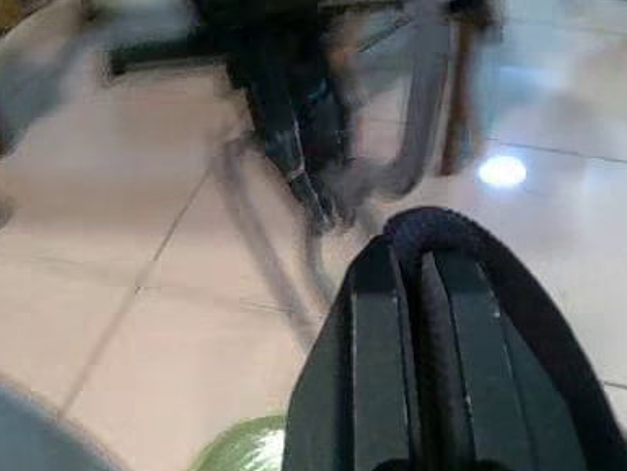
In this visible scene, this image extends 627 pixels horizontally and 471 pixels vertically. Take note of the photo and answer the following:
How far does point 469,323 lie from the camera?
0.080m

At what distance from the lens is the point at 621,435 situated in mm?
77

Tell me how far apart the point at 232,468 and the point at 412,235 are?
810 mm

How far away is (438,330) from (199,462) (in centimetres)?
84.9

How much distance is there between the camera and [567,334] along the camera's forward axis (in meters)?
0.090

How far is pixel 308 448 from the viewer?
73mm

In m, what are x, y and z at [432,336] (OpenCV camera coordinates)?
(0.015, 0.013, 0.083)

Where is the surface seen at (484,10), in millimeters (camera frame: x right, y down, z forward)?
(266, -350, 980)

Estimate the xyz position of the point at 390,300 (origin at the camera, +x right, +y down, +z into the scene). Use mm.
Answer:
(10, 8, 84)

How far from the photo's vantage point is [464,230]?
0.329 feet

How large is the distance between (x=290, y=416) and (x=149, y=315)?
1001mm

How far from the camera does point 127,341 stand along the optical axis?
1.017m

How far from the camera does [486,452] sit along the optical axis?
0.068m

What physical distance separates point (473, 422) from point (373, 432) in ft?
0.035

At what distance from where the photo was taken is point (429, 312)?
0.086 metres

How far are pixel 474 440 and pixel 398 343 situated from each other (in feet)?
0.048

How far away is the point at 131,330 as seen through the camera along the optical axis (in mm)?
1029
